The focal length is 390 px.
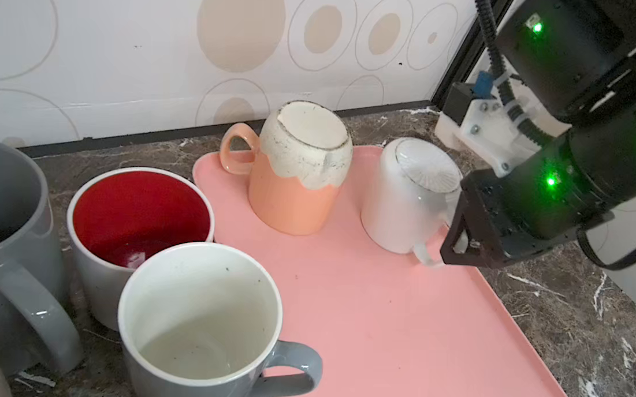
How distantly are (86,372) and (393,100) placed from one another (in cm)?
58.5

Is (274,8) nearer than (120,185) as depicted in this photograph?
No

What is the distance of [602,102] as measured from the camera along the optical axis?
0.22 meters

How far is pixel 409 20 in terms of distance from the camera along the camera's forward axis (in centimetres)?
58.8

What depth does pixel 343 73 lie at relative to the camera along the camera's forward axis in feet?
1.92

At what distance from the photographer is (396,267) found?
1.327ft

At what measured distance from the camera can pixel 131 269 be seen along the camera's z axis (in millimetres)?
229

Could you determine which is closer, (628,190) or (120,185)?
(628,190)

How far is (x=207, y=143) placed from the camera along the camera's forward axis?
1.485 feet

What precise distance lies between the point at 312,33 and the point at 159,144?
0.23m

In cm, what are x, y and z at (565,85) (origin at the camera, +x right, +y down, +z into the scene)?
(14.4, -6.0, 21.8)

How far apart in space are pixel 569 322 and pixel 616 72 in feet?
1.10

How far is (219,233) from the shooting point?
14.54 inches

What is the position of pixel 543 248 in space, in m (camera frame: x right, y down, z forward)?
(0.163, 0.034, 0.265)

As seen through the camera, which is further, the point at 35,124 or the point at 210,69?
the point at 210,69

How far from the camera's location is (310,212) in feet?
1.24

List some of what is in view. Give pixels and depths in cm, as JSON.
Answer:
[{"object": "white mug", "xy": [413, 193], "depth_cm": 37.1}]

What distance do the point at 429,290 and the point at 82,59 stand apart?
15.50 inches
